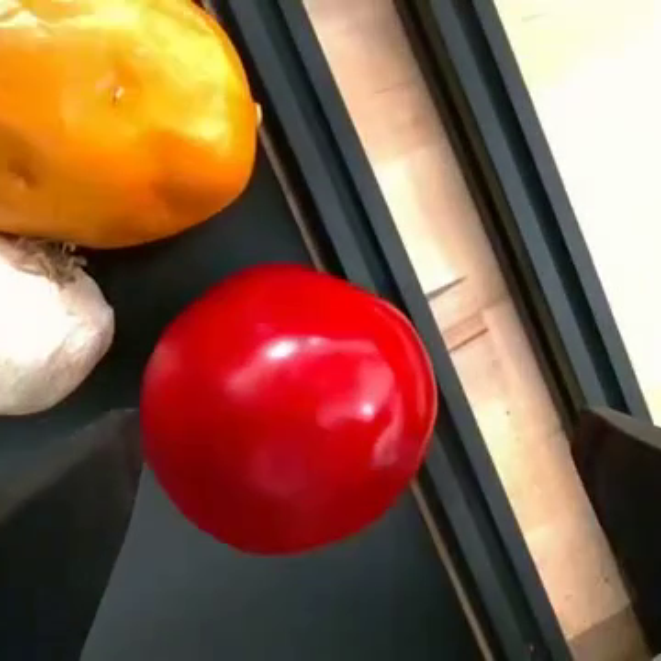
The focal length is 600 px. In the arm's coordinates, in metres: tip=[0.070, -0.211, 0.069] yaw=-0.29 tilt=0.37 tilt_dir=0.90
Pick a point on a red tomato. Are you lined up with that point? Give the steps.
Red tomato: at (287, 408)
Going straight down, the gripper lands at: (350, 416)
Offset right in the image ≈ -0.013 m
Offset up in the image ≈ 0.002 m
Image right, in the arm's axes = (cos(yaw), sin(yaw)) = (cos(-0.29), sin(-0.29)) = (0.958, -0.286)
Image up, in the arm's axes = (-sin(yaw), cos(yaw)) = (0.286, 0.958)
Move = offset right × image right + offset up × image up = -0.013 × (0.958, -0.286) + 0.002 × (0.286, 0.958) = (-0.012, 0.006) m
Goal = tip + move = (0.070, -0.211) + (-0.012, 0.006) = (0.058, -0.205) m
Distance to move = √((-0.012)² + 0.006²) = 0.013 m
Lined up (within 0.02 m)? 0.013 < 0.02, so yes
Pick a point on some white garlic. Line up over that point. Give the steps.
White garlic: at (4, 329)
Going straight down, the gripper lands at: (350, 416)
Offset right in the image ≈ -0.077 m
Offset up in the image ≈ 0.018 m
Image right, in the arm's axes = (cos(yaw), sin(yaw)) = (cos(-0.29), sin(-0.29)) = (0.958, -0.286)
Image up, in the arm's axes = (-sin(yaw), cos(yaw)) = (0.286, 0.958)
Move = offset right × image right + offset up × image up = -0.077 × (0.958, -0.286) + 0.018 × (0.286, 0.958) = (-0.069, 0.039) m
Goal = tip + move = (0.070, -0.211) + (-0.069, 0.039) = (0.001, -0.172) m
Distance to move = √((-0.069)² + 0.039²) = 0.079 m
Lined up to begin with (within 0.02 m)? 0.079 ≥ 0.02, so no
